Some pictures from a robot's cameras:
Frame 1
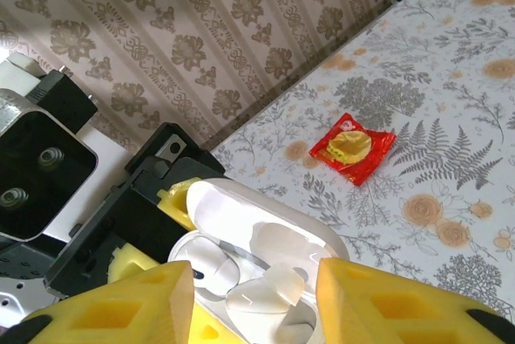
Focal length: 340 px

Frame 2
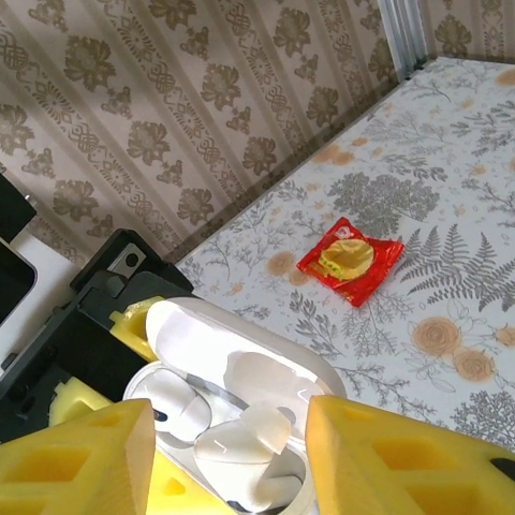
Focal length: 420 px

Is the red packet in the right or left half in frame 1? right
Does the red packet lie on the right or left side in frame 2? right
